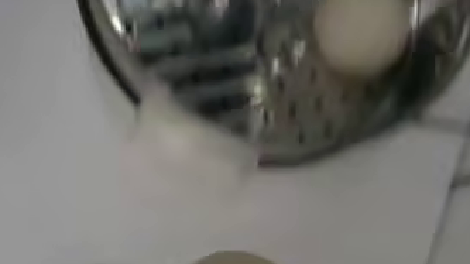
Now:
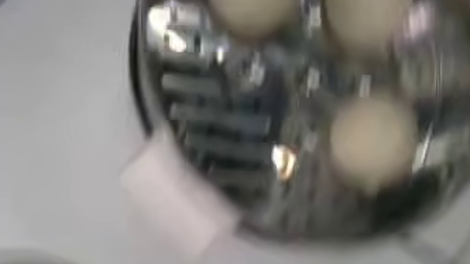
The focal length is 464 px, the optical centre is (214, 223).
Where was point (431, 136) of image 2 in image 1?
out of view
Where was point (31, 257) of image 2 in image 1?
out of view
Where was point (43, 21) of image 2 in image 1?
out of view
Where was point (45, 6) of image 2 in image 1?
out of view
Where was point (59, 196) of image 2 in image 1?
[69, 205]
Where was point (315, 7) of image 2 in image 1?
out of view
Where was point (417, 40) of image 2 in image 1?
out of view
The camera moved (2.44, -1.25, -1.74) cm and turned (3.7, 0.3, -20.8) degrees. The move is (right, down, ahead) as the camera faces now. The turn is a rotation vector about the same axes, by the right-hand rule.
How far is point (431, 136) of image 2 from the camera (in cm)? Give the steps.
In image 1: out of view, so can't triangulate
Depth by eye ~ 38.5 cm
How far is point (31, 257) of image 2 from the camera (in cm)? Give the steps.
In image 1: out of view, so can't triangulate
Depth by eye ~ 48.4 cm
